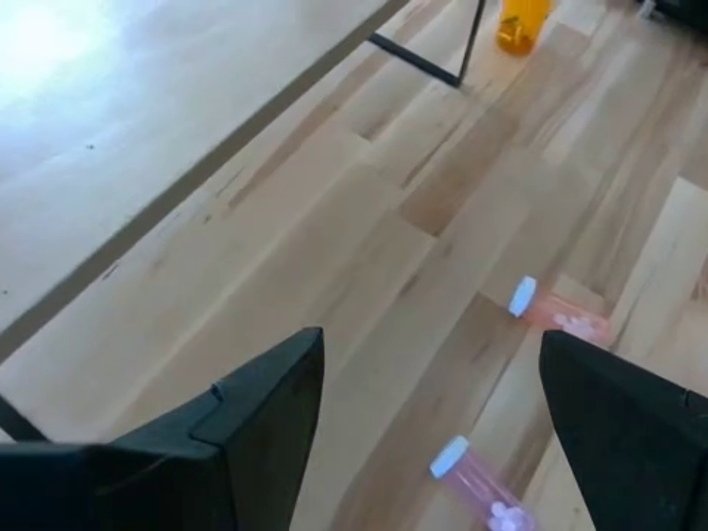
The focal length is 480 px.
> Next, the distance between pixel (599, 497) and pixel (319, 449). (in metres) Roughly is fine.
0.23 metres
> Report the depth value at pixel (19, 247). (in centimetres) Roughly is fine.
18 centimetres
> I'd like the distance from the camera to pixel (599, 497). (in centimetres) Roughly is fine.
8 centimetres
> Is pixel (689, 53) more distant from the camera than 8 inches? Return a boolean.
true
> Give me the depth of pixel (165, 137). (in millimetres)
202 millimetres
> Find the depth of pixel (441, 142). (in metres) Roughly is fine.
0.39 metres
